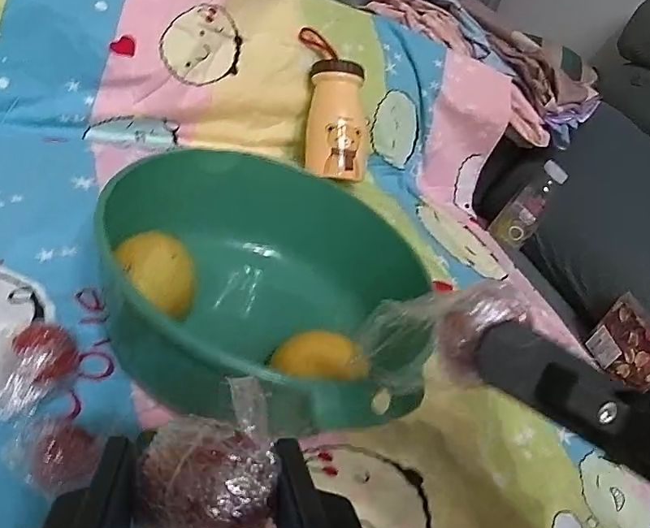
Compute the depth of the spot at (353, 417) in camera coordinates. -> about 8.3 in
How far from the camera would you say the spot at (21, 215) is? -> about 12.4 in
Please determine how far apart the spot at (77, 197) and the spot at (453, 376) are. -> about 13.1 in
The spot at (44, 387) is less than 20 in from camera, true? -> yes
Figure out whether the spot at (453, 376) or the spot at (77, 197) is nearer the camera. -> the spot at (453, 376)
